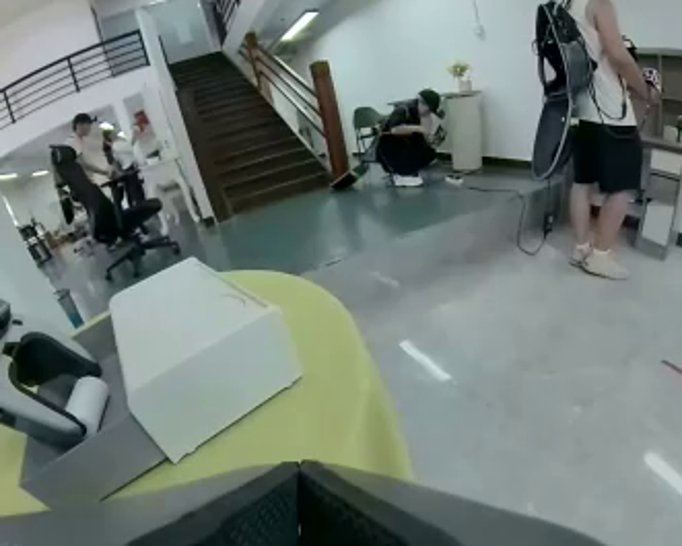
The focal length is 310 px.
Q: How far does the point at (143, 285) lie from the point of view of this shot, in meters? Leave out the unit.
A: 0.371
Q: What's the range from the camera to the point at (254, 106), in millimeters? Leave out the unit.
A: 4236
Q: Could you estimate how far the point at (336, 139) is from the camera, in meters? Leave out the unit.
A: 3.204
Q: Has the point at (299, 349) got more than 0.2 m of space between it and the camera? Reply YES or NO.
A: YES
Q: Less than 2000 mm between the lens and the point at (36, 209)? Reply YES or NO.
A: NO
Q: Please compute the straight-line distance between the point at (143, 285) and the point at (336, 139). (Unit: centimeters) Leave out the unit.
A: 318.1
